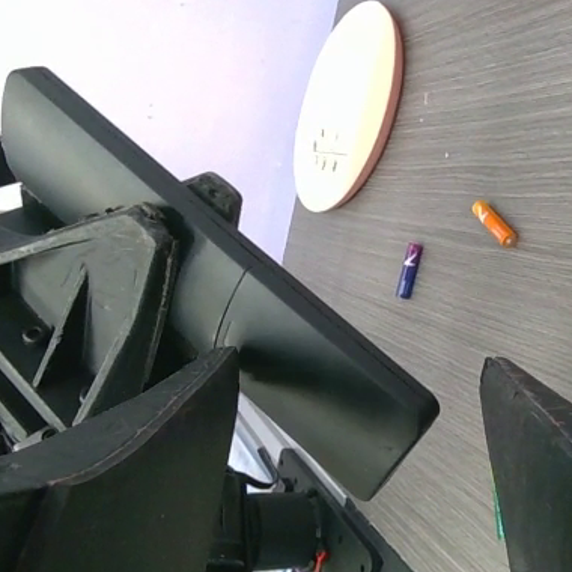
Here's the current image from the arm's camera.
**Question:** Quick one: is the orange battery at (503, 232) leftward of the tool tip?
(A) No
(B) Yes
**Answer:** (A)

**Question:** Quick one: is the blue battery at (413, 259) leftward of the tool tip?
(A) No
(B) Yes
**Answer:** (A)

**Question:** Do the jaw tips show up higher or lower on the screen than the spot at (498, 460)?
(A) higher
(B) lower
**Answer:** (A)

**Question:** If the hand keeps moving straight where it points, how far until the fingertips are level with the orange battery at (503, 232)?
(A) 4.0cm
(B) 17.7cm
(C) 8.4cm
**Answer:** (B)

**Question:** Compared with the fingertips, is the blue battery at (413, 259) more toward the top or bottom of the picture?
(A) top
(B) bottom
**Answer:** (A)

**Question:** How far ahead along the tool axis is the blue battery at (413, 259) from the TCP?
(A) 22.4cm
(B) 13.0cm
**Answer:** (A)

